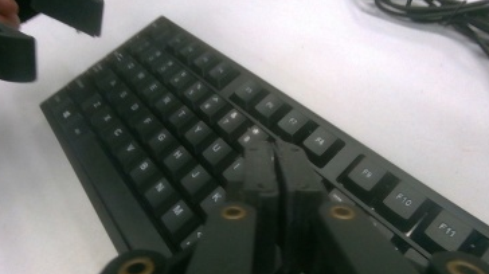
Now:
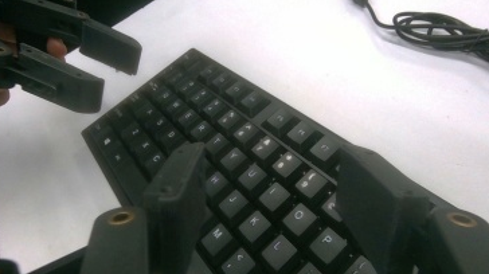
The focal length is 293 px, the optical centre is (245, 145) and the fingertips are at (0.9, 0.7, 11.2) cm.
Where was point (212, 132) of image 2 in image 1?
[178, 104]
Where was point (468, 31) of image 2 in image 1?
[446, 2]
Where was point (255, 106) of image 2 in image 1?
[224, 78]
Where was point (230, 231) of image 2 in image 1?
[192, 209]
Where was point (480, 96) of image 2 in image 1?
[454, 70]
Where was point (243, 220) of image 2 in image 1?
[205, 197]
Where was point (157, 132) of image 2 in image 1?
[120, 104]
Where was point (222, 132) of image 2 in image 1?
[188, 104]
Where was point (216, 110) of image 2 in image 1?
[183, 82]
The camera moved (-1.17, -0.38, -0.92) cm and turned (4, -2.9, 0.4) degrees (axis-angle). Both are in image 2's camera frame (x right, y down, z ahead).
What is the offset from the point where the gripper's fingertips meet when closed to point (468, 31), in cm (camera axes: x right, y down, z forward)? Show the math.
Same point in image 1: (446, 2)
Lens distortion: small
With the camera's turn undone = (446, 2) rotated by (-4, 2.9, -0.4) degrees = (461, 20)
Disparity in y = 20 − 31 = -11 px
Pixels from centre = 20 − 145 = -125 px
Depth = (focal length × move down − pixels from centre × move ahead) / disparity = (293 × (-0.38) − (-125) × (-0.92)) / (-11) = (-111.34 − 115) / (-11) = -226.34 / (-11) = 20.6 cm
Right of the camera ≈ 15.9 cm
Down from the camera ≈ -8.0 cm
From the fingertips = (right, down, depth) − fingertips = (15.9, -8.0, 20.6) − (0.9, 0.7, 11.2) = (15.0, -8.7, 9.4) cm
If I closed now, would that point be between the fingertips? no
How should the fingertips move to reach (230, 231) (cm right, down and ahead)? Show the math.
Same point in image 1: (192, 209)
Lens distortion: small
With the camera's turn undone = (192, 209) rotated by (-4, 2.9, -0.4) degrees = (207, 231)
Disparity in x = 207 − 230 = -23 px
Pixels from centre = 207 − 245 = -38 px
Depth = (focal length × move right − pixels from centre × move ahead) / disparity = (293 × (-1.17) − (-38) × (-0.92)) / (-23) = (-342.81 − 34.96) / (-23) = -377.77 / (-23) = 16.4 cm
Right of the camera = (x − centre x) × depth / focal length = (230 − 245) × 16.4 / 293 = -0.8 cm
Down from the camera = (y − centre y) × depth / focal length = (231 − 145) × 16.4 / 293 = 4.8 cm
From the fingertips = (right, down, depth) − fingertips = (-0.8, 4.8, 16.4) − (0.9, 0.7, 11.2) = (-1.7, 4.1, 5.2) cm
If I closed now, would that point be between the fingertips? no
